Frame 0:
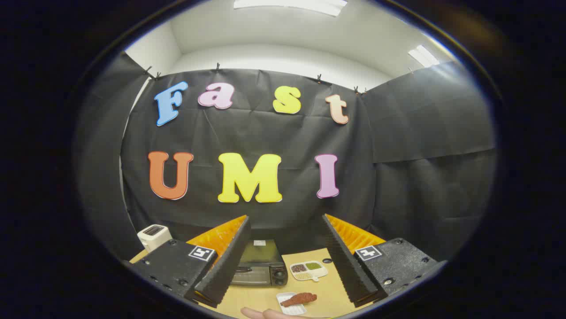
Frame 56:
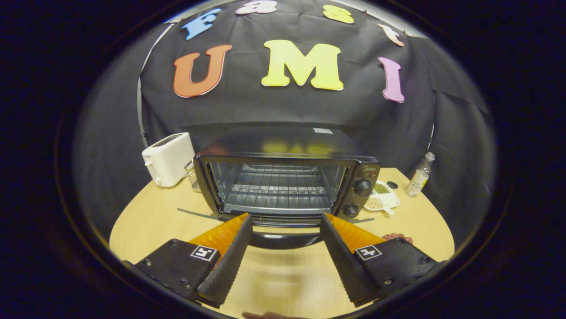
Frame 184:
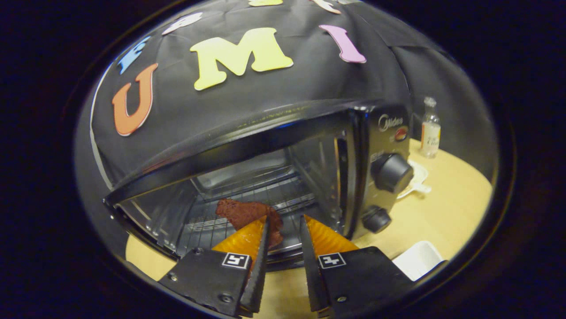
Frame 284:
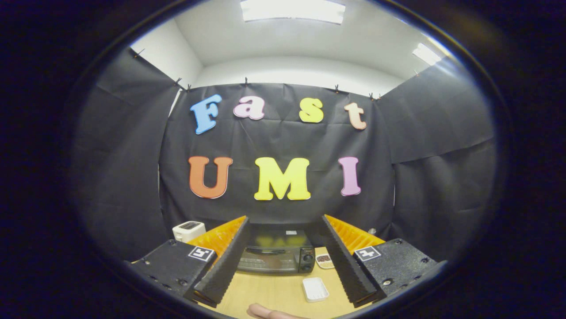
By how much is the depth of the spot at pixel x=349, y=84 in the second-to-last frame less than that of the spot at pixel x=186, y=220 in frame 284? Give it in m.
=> 0.252 metres
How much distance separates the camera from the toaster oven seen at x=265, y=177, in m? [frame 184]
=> roughly 0.287 metres
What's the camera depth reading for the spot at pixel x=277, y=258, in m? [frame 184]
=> roughly 0.128 metres
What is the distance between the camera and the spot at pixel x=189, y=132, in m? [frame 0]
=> roughly 0.659 metres
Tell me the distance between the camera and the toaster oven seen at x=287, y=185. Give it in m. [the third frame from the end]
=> roughly 0.375 metres
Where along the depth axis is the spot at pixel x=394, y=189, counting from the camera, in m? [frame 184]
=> roughly 0.078 metres
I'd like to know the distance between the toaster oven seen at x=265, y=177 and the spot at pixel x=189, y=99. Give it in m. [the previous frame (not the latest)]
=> roughly 0.407 metres
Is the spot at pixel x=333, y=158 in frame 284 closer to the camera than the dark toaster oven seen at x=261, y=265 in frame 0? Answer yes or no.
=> no
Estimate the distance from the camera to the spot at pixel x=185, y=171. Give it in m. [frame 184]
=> roughly 0.065 metres
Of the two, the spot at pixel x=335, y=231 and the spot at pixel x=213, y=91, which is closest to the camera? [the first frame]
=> the spot at pixel x=335, y=231
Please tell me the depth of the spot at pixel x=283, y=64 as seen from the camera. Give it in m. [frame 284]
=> roughly 1.186 metres
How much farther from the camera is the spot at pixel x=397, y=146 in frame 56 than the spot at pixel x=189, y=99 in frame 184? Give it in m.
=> 0.289 metres
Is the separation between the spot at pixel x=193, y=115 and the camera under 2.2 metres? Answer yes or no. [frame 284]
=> yes
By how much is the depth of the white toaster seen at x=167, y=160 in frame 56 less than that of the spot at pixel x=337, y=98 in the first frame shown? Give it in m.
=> 0.630 metres
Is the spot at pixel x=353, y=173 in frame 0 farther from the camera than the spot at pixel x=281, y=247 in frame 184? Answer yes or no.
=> yes
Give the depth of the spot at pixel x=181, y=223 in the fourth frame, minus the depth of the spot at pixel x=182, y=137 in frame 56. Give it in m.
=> 0.261 metres
